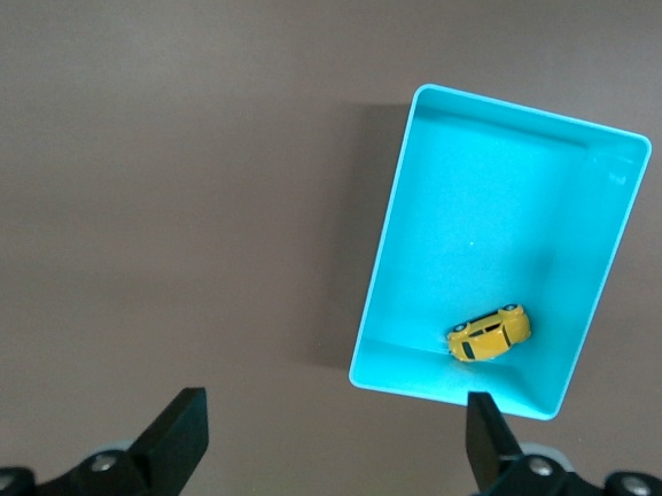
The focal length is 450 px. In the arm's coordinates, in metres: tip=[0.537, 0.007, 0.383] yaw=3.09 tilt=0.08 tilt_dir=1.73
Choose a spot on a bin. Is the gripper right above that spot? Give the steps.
Bin: pixel (396, 261)
Spot straight below the gripper: (351, 226)
Offset right in the image ≈ 0.054 m
Offset up in the image ≈ -0.045 m
Image right, in the arm's axes = (cos(yaw), sin(yaw)) = (cos(3.09), sin(3.09)) = (-0.999, 0.052)
Image up, in the arm's axes = (-sin(yaw), cos(yaw)) = (-0.052, -0.999)
Move = offset right · image right + offset up · image up = 0.054 · (-0.999, 0.052) + (-0.045) · (-0.052, -0.999) = (-0.052, 0.048) m
New position = tip + move = (0.537, 0.007) + (-0.052, 0.048) = (0.485, 0.055) m
Length of the move = √((-0.052)² + 0.048²) = 0.071 m
Lined up (within 0.02 m)? 0.071 ≥ 0.02, so no
